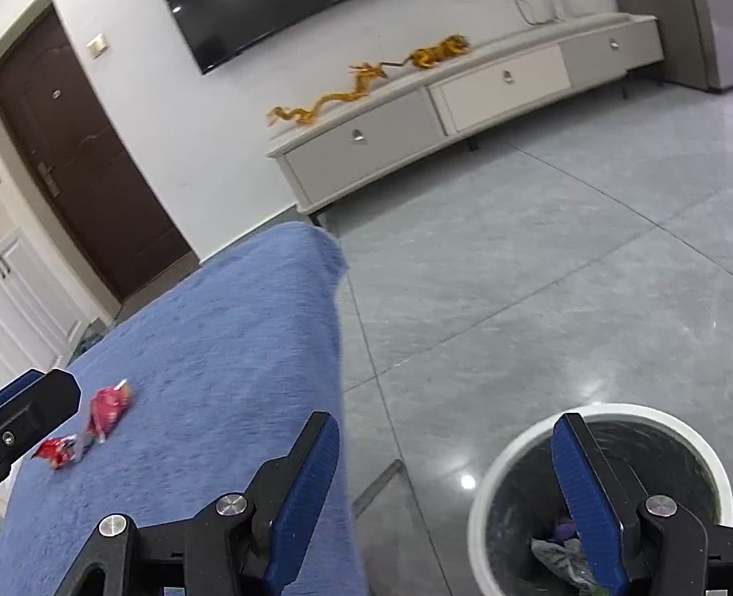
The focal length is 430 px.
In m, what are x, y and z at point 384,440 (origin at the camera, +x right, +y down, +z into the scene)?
(0.029, 0.275, 0.799)

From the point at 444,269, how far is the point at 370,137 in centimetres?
66.1

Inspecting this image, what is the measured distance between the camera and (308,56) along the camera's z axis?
1554 mm

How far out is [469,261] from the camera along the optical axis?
1.108 m

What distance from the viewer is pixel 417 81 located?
1.418 m

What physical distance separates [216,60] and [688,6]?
6.415 ft

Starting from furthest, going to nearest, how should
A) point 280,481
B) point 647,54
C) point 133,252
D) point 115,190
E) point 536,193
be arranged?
point 133,252, point 115,190, point 647,54, point 536,193, point 280,481

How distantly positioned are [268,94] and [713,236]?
165.3cm

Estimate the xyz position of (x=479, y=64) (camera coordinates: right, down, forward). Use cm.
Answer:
(39.0, -88.5, 140.5)

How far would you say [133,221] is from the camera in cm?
240.0

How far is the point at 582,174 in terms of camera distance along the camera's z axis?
3.886ft

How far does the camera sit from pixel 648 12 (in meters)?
1.329

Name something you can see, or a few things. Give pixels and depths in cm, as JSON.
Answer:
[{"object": "bin", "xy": [526, 550], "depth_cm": 40.2}]

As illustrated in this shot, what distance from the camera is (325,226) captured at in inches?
68.53

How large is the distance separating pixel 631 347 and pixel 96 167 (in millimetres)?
2791

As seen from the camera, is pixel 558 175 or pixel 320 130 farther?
pixel 320 130

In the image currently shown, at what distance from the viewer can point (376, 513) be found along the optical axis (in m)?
0.683

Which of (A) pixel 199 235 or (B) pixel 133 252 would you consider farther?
(B) pixel 133 252
